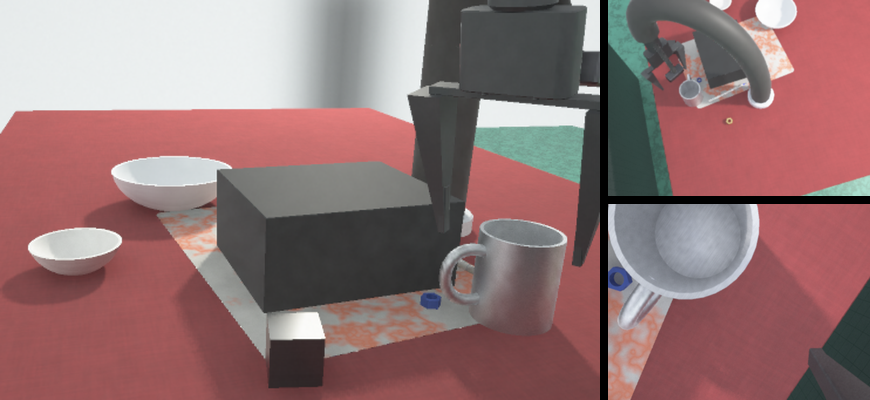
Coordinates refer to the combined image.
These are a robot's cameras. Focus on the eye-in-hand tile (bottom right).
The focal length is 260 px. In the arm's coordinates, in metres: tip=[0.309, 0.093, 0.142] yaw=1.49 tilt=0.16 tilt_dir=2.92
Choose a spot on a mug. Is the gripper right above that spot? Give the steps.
Mug: at (681, 226)
Going straight down, the gripper lands at: (712, 315)
Error right in the image ~ -0.022 m
Error up in the image ~ 0.069 m
Image right, in the arm's axes = (cos(yaw), sin(yaw)) = (cos(1.49), sin(1.49)) = (0.081, 0.997)
Image up, in the arm's axes = (-sin(yaw), cos(yaw)) = (-0.997, 0.081)
Move = error right * image right + error up * image up = -0.022 * (0.081, 0.997) + 0.069 * (-0.997, 0.081) = (-0.071, -0.016) m
Goal = tip + move = (0.309, 0.093) + (-0.071, -0.016) = (0.238, 0.077) m
Distance to move = sqrt((-0.071)**2 + (-0.016)**2) = 0.073 m
Lined up (within 0.02 m)? 0.073 >= 0.02, so no
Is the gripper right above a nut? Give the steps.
Nut: at (612, 281)
Going straight down, the gripper lands at: (712, 315)
Error right in the image ~ -0.075 m
Error up in the image ~ 0.030 m
Image right, in the arm's axes = (cos(yaw), sin(yaw)) = (cos(1.49), sin(1.49)) = (0.081, 0.997)
Image up, in the arm's axes = (-sin(yaw), cos(yaw)) = (-0.997, 0.081)
Move = error right * image right + error up * image up = -0.075 * (0.081, 0.997) + 0.030 * (-0.997, 0.081) = (-0.036, -0.072) m
Goal = tip + move = (0.309, 0.093) + (-0.036, -0.072) = (0.273, 0.021) m
Distance to move = sqrt((-0.036)**2 + (-0.072)**2) = 0.080 m
Lined up (within 0.02 m)? 0.080 >= 0.02, so no
